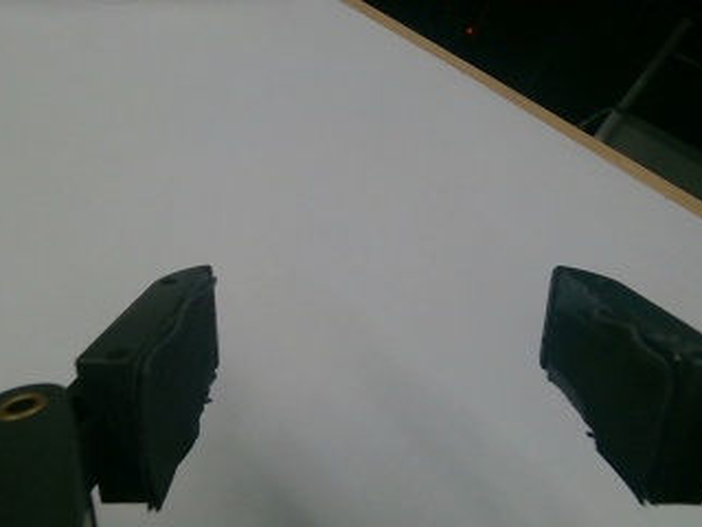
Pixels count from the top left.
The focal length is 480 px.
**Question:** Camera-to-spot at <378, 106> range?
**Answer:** 33.3 centimeters.

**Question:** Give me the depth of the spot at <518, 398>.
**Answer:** 18.5 centimeters.

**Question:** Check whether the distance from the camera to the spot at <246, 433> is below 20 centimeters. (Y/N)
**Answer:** Y.

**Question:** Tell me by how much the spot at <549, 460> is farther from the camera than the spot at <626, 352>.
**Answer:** 9.7 centimeters.

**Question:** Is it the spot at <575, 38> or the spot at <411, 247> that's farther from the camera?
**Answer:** The spot at <575, 38>.

